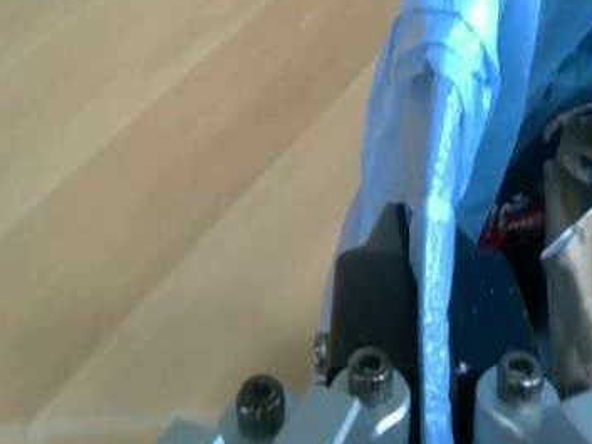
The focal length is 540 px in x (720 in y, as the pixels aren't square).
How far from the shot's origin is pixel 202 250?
0.495m

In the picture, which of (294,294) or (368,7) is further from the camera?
(368,7)

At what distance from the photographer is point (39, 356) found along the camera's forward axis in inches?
18.18

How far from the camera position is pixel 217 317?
18.32 inches

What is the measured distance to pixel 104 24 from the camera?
0.627m

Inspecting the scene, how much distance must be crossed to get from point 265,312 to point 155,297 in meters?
0.094

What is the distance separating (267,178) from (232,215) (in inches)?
1.71

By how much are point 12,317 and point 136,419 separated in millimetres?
131

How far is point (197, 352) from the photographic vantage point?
0.453 m

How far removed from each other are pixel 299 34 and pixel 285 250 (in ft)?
0.686

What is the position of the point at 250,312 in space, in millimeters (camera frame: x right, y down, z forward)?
(-37, 57, 465)

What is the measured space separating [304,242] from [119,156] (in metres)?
0.192

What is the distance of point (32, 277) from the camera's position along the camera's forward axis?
0.494 m

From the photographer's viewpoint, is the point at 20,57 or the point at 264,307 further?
the point at 20,57

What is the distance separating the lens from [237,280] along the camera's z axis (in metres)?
0.479

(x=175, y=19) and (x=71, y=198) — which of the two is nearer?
(x=71, y=198)

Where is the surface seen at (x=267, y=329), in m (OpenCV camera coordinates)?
(-0.022, 0.067, 0.458)

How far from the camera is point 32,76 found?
59.7cm

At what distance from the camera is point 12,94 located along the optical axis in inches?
23.09

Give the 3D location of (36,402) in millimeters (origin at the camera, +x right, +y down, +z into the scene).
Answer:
(-198, 105, 445)

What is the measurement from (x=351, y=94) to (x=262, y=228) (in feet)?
0.490
